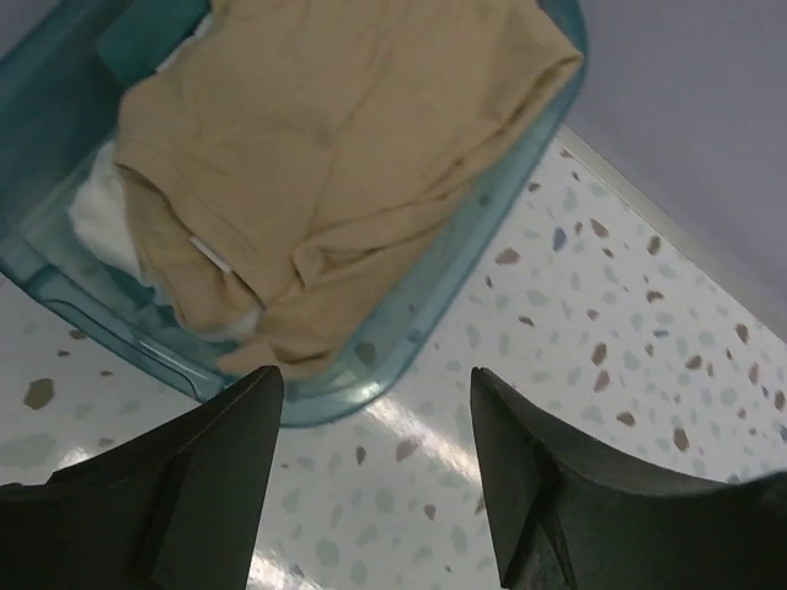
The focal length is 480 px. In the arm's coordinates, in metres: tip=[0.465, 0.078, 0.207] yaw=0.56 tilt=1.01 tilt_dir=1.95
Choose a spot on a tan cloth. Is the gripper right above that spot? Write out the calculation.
Tan cloth: pixel (312, 140)
Spot straight below the gripper: (317, 373)
Error right in the image ≈ -0.008 m
Error up in the image ≈ 0.142 m
Image right, in the arm's axes = (cos(yaw), sin(yaw)) = (cos(0.56), sin(0.56)) = (0.847, 0.531)
Image up, in the arm's axes = (-sin(yaw), cos(yaw)) = (-0.531, 0.847)
Move = error right × image right + error up × image up = -0.008 × (0.847, 0.531) + 0.142 × (-0.531, 0.847) = (-0.082, 0.116) m
Goal = tip + move = (0.465, 0.078) + (-0.082, 0.116) = (0.383, 0.194) m
Length of the move = √((-0.082)² + 0.116²) = 0.142 m
Lined up (within 0.02 m)? 0.142 ≥ 0.02, so no
